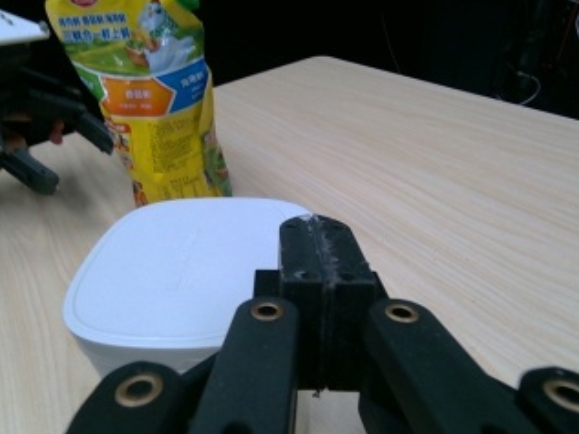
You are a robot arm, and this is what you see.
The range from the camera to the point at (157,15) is 25.0 centimeters.
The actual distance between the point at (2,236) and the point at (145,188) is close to 15.4 centimeters.
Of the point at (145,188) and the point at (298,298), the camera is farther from the point at (145,188).
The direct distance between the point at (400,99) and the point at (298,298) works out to 49.7 centimeters.
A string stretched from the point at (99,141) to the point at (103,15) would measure 14.7 centimeters.
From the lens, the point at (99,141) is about 36.9 centimeters away.
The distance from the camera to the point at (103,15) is 24.8 centimeters.
